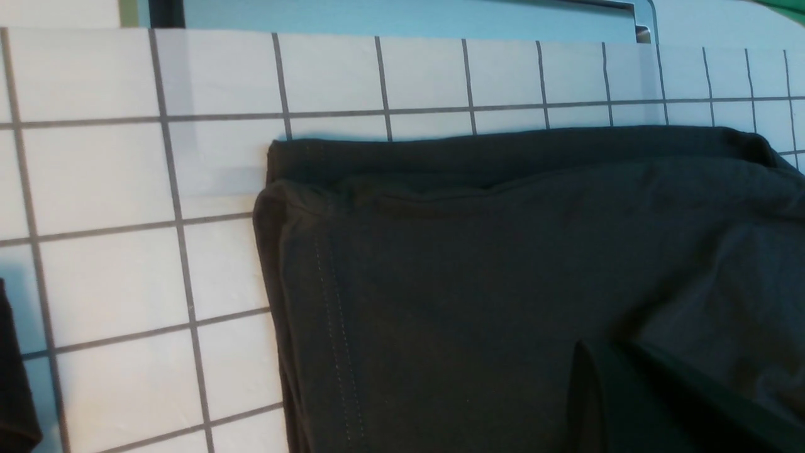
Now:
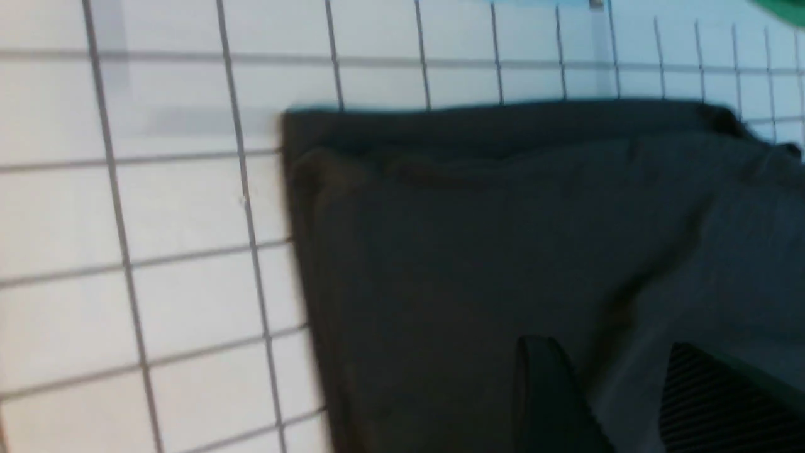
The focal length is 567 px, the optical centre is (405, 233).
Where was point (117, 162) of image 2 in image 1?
[182, 218]
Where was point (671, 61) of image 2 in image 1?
[721, 94]
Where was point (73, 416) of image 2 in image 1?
out of view
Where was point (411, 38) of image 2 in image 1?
[459, 86]
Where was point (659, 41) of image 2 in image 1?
[708, 73]
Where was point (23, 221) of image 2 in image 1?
[96, 278]
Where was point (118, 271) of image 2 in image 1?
[182, 322]
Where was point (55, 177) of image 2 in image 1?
[125, 235]
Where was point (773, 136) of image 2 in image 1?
out of view
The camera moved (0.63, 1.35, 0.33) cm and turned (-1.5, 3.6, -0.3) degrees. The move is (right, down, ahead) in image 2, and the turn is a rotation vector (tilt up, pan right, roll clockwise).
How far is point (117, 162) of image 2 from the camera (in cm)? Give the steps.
In image 1: (182, 218)
Lens distortion: small
Corrected for the turn = (182, 218) rotated by (1.5, -3.6, 0.3) degrees = (140, 201)
Parallax in y = 201 − 162 = 39 px
Pixels from centre = 201 − 233 = -32 px
Depth = (focal length × move down − pixels from centre × move ahead) / parallax = (567 × 1.35 − (-32) × 0.33) / 39 = (765.45 − (-10.56)) / 39 = 776.01 / 39 = 19.9 cm
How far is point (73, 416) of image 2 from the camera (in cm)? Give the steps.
In image 1: out of view, so can't triangulate
Depth by eye ≈ 19.4 cm
